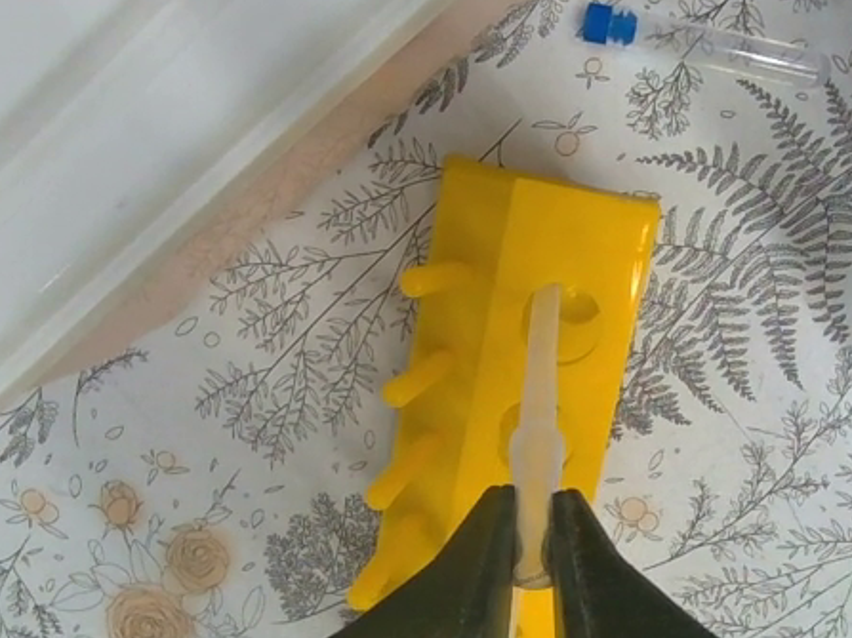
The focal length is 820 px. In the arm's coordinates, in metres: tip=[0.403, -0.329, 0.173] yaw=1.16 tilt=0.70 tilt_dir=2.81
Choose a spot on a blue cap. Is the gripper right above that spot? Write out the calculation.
Blue cap: pixel (607, 25)
Going straight down, the gripper lands at: (558, 417)
Gap right in the image ≈ 0.013 m
Gap up in the image ≈ 0.119 m
Image right, in the arm's axes = (cos(yaw), sin(yaw)) = (cos(1.16), sin(1.16)) = (0.399, 0.917)
Image up, in the arm's axes = (-sin(yaw), cos(yaw)) = (-0.917, 0.399)
Move = gap right * image right + gap up * image up = 0.013 * (0.399, 0.917) + 0.119 * (-0.917, 0.399) = (-0.104, 0.059) m
Goal = tip + move = (0.403, -0.329) + (-0.104, 0.059) = (0.299, -0.270) m
Length of the move = sqrt((-0.104)^2 + 0.059^2) = 0.120 m
Lined up (within 0.02 m)? 0.120 >= 0.02, so no
